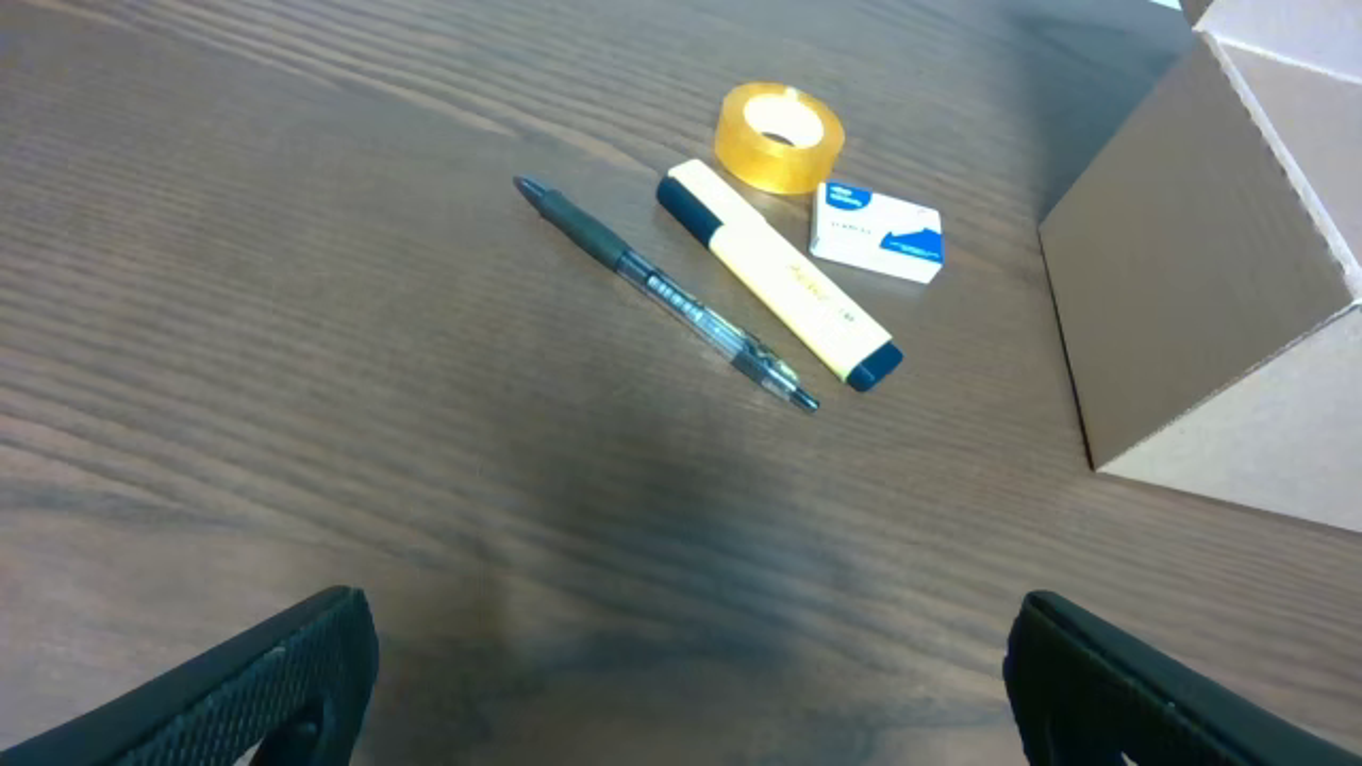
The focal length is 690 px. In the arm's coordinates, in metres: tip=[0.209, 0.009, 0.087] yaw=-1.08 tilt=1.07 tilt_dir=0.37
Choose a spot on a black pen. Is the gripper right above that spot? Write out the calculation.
Black pen: pixel (599, 241)
Going straight down, the gripper lands at: (600, 732)
Gap right in the image ~ -0.015 m
Gap up in the image ~ 0.161 m
Image right, in the arm's axes = (cos(yaw), sin(yaw)) = (cos(-1.08), sin(-1.08)) = (0.471, -0.882)
Image up, in the arm's axes = (-sin(yaw), cos(yaw)) = (0.882, 0.471)
Move = gap right * image right + gap up * image up = -0.015 * (0.471, -0.882) + 0.161 * (0.882, 0.471) = (0.135, 0.089) m
Goal = tip + move = (0.209, 0.009) + (0.135, 0.089) = (0.344, 0.098) m
Length of the move = sqrt(0.135**2 + 0.089**2) = 0.162 m
Lined up (within 0.02 m)? 0.162 >= 0.02, so no
